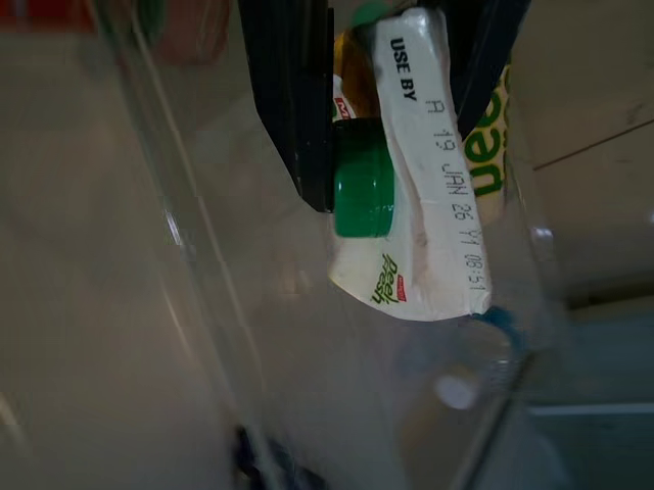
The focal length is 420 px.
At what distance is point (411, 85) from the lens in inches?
2.72

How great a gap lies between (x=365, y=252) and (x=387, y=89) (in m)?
0.05

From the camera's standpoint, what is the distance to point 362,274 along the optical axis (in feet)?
0.38

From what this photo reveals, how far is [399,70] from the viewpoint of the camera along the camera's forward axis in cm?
6.9

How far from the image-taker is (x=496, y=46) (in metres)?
0.07

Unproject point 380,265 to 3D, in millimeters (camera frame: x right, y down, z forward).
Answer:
(14, 7, 107)

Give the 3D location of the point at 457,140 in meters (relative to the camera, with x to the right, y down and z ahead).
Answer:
(0.022, -0.017, 0.072)

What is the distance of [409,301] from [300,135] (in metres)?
0.05

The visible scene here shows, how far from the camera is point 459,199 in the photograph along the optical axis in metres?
0.08

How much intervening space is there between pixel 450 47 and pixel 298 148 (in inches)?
1.26

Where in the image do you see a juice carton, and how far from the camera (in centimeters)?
(434, 183), 7.6 centimeters

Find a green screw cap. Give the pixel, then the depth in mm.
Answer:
(363, 179), 87 mm

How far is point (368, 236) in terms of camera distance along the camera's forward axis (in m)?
0.10

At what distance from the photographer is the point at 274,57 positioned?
6.9 centimetres

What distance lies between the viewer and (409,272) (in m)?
0.10
